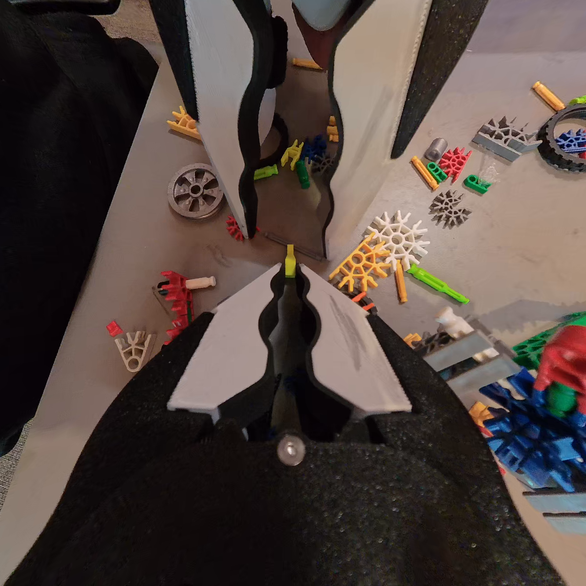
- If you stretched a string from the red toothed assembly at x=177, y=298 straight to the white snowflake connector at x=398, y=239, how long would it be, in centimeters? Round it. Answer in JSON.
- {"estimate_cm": 14}
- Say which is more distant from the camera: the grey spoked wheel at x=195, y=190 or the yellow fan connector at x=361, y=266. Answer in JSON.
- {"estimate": "grey spoked wheel"}
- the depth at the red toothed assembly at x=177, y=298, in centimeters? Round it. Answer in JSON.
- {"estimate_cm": 14}
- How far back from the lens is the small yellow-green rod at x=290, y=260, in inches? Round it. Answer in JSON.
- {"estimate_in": 6}
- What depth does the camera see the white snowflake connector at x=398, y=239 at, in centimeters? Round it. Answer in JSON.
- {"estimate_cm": 15}
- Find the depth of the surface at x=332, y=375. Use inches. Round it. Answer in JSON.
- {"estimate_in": 3}
